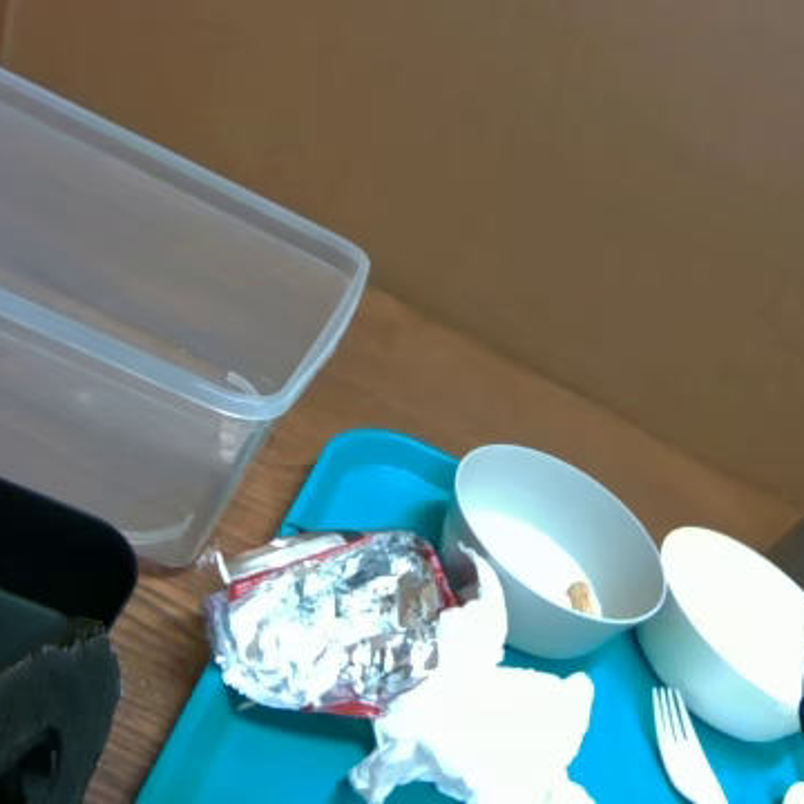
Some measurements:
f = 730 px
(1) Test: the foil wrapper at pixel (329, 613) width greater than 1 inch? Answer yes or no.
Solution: yes
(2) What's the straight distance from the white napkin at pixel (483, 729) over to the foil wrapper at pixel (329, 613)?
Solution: approx. 2.8 inches
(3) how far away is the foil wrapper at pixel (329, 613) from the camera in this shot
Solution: approx. 10.7 inches
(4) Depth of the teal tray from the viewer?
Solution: approx. 9.7 inches
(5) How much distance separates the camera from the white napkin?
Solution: approx. 10.5 inches
